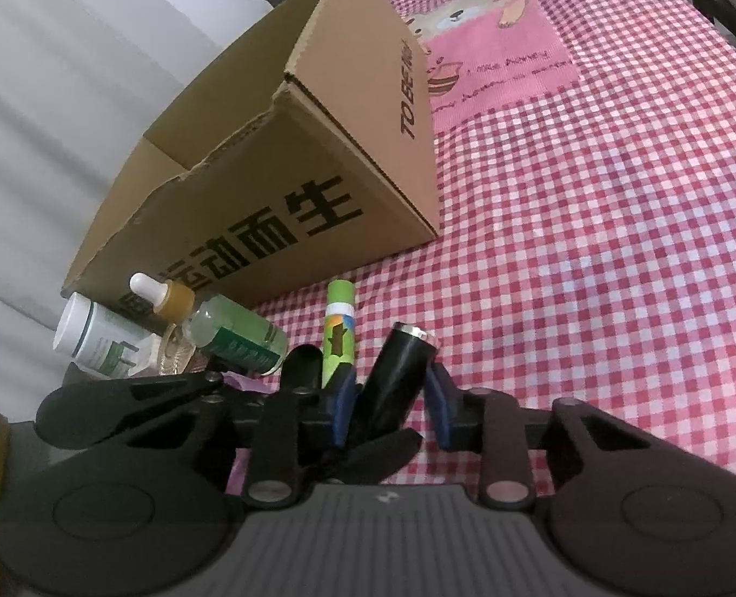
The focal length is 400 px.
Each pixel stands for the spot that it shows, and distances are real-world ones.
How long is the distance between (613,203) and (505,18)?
0.636 ft

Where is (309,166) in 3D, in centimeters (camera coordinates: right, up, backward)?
(-2.4, 5.4, -15.8)

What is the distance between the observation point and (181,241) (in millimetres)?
206

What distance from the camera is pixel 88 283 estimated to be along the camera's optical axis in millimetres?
253

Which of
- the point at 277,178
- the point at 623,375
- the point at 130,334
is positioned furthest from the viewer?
the point at 130,334

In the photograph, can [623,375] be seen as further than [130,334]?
No

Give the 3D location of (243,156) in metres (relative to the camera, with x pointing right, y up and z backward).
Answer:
(-0.052, 0.058, -0.154)

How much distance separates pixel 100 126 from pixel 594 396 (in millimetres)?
1568

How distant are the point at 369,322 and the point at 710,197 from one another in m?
0.160

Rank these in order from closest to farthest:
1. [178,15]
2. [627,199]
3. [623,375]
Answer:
[623,375], [627,199], [178,15]

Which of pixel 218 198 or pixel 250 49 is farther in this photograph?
pixel 250 49

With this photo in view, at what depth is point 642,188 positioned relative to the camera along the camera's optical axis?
0.423 feet

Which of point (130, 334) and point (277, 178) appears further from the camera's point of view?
point (130, 334)

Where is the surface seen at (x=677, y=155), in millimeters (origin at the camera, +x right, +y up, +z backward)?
(126, 58, -121)

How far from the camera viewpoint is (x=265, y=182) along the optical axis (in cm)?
16.6

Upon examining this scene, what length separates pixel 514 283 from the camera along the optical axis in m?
0.152

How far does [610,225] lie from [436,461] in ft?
0.368

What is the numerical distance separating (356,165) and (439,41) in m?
0.195

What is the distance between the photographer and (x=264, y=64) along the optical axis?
1.003ft

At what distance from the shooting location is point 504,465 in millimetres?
66

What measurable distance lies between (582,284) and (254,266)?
170mm

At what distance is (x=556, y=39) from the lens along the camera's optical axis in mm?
192

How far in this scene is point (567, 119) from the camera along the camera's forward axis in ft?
0.545
